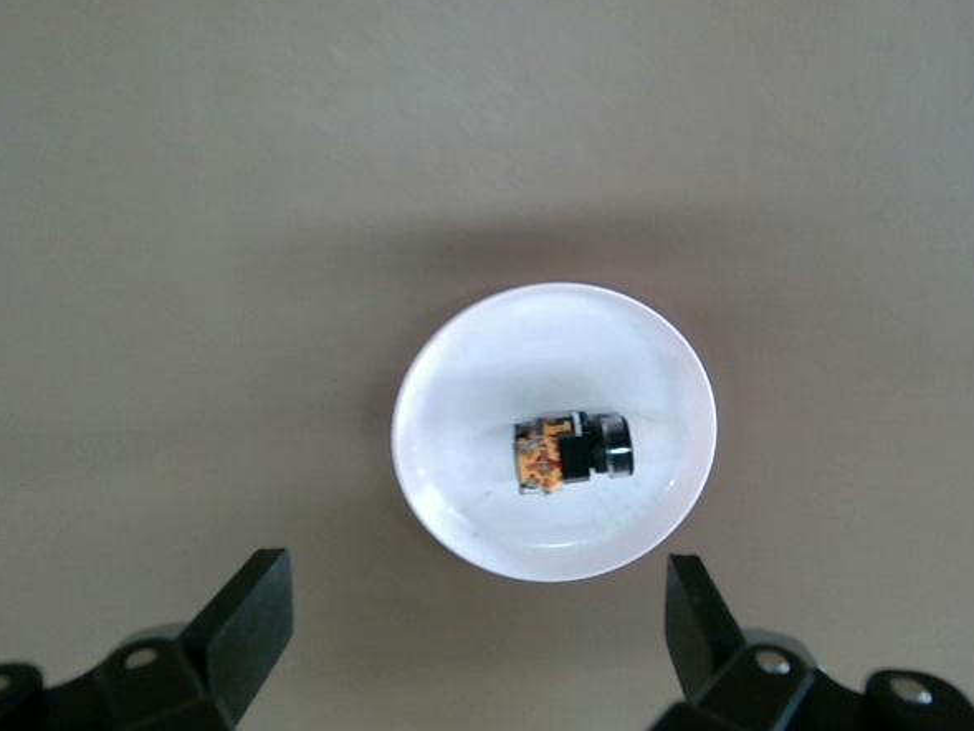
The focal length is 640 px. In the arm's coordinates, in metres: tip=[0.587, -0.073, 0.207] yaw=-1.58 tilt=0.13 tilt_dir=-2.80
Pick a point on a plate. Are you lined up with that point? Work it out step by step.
Plate: at (491, 367)
Going straight down, the gripper lands at: (487, 356)
Gap right in the image ≈ 0.002 m
Gap up in the image ≈ -0.007 m
Image right, in the arm's axes = (cos(yaw), sin(yaw)) = (cos(-1.58), sin(-1.58)) = (-0.009, -1.000)
Image up, in the arm's axes = (-sin(yaw), cos(yaw)) = (1.000, -0.009)
Move = gap right * image right + gap up * image up = 0.002 * (-0.009, -1.000) + (-0.007) * (1.000, -0.009) = (-0.007, -0.002) m
Target = tip + move = (0.587, -0.073) + (-0.007, -0.002) = (0.580, -0.075) m
Distance to move = sqrt((-0.007)^2 + (-0.002)^2) = 0.007 m
Lined up (within 0.02 m)? 0.007 < 0.02, so yes
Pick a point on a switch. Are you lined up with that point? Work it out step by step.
Switch: at (571, 452)
Going straight down, the gripper lands at: (487, 356)
Gap right in the image ≈ 0.045 m
Gap up in the image ≈ -0.049 m
Image right, in the arm's axes = (cos(yaw), sin(yaw)) = (cos(-1.58), sin(-1.58)) = (-0.009, -1.000)
Image up, in the arm's axes = (-sin(yaw), cos(yaw)) = (1.000, -0.009)
Move = gap right * image right + gap up * image up = 0.045 * (-0.009, -1.000) + (-0.049) * (1.000, -0.009) = (-0.049, -0.045) m
Target = tip + move = (0.587, -0.073) + (-0.049, -0.045) = (0.538, -0.118) m
Distance to move = sqrt((-0.049)^2 + (-0.045)^2) = 0.067 m
Lined up (within 0.02 m)? 0.067 >= 0.02, so no
